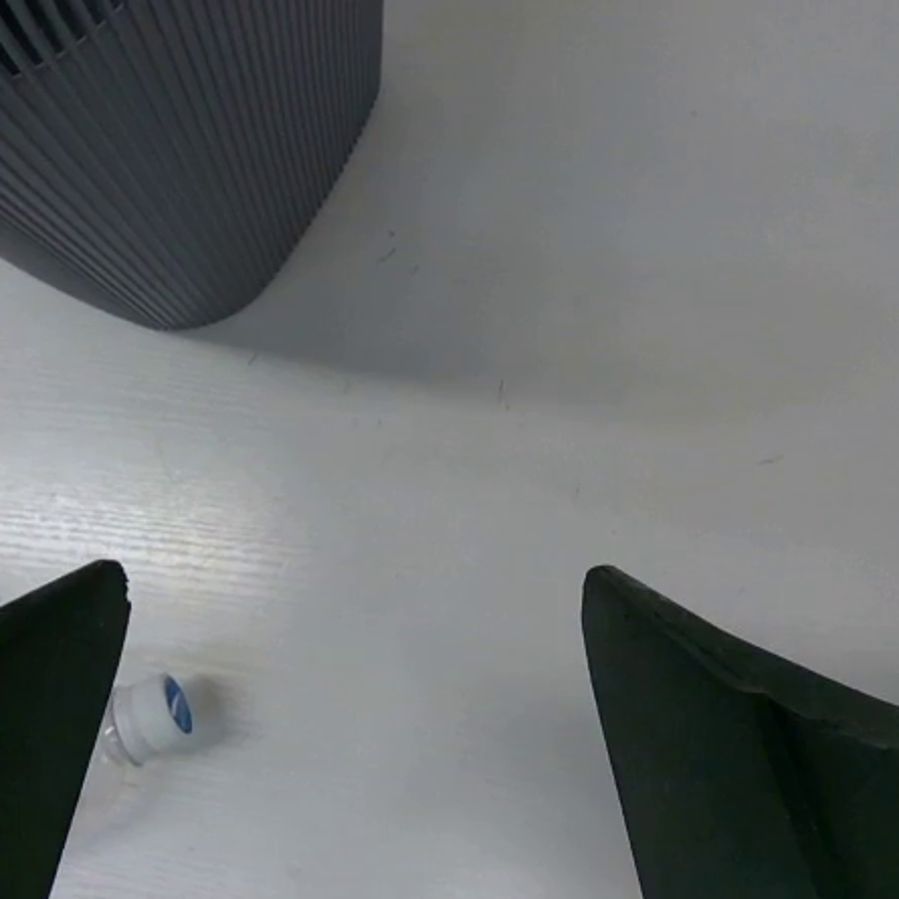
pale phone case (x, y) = Not in frame
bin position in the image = (122,122)
